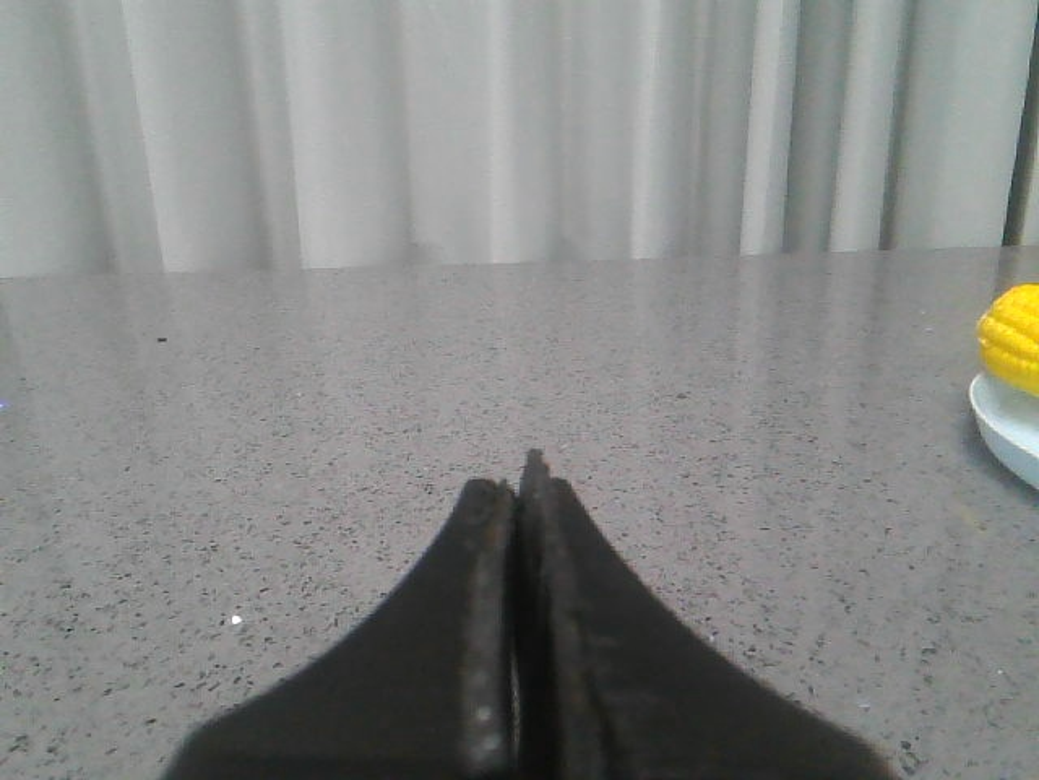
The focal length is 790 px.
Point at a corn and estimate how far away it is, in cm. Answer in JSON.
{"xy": [1008, 329], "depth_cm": 36.6}
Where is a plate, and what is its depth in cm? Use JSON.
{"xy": [1004, 410], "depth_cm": 37.3}
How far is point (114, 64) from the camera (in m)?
0.688
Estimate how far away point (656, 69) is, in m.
0.692
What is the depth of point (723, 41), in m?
0.701
